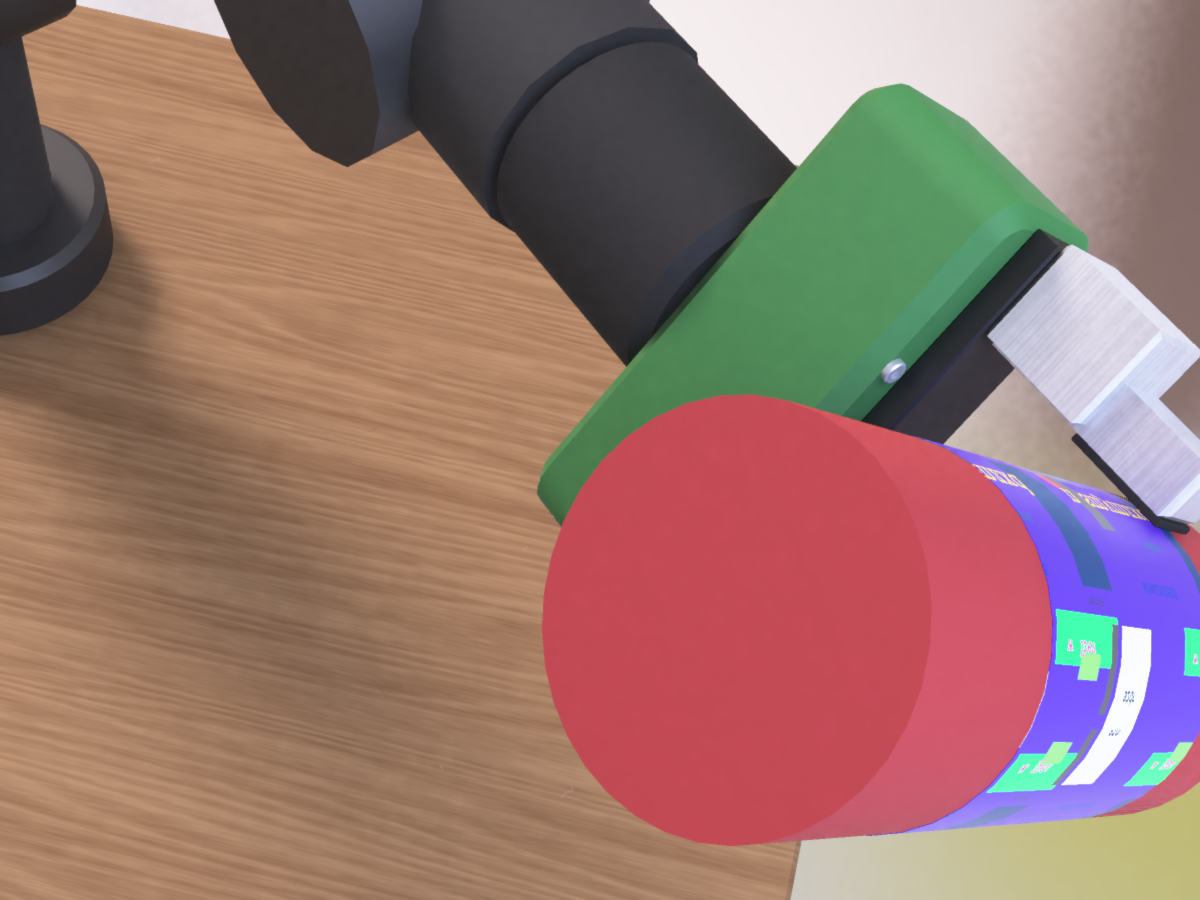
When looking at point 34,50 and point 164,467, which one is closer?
point 164,467

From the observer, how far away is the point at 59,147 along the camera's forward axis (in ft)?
2.790

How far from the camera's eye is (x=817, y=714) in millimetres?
263

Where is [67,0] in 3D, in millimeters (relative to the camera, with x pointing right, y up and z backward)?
(-193, 163, -740)

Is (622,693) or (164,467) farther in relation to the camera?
(164,467)

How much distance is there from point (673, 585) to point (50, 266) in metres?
0.592

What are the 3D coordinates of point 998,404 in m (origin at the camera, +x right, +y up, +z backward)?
(0.354, 0.040, -1.820)

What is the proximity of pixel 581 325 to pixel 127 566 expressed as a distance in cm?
21.4

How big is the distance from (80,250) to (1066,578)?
1.981ft

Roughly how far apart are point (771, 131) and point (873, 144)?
1642mm

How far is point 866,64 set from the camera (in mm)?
2056

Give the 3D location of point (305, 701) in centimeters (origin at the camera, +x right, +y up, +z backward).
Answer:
(-10.8, -9.2, -75.1)

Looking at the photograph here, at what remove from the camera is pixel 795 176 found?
38.5cm

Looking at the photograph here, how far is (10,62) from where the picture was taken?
2.484ft

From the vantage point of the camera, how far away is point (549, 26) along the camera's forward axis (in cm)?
41.8

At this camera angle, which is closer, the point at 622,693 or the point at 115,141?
the point at 622,693

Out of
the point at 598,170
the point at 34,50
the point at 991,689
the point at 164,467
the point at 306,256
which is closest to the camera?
the point at 991,689

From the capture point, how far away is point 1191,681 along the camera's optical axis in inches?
13.37

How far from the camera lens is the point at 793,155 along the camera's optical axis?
197.7 centimetres

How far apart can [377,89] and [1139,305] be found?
0.169 meters

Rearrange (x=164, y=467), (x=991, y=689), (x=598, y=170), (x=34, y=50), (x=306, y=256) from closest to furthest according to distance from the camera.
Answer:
(x=991, y=689), (x=598, y=170), (x=164, y=467), (x=306, y=256), (x=34, y=50)

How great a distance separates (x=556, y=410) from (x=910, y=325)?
18.59 inches

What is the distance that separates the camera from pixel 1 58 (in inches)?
29.55
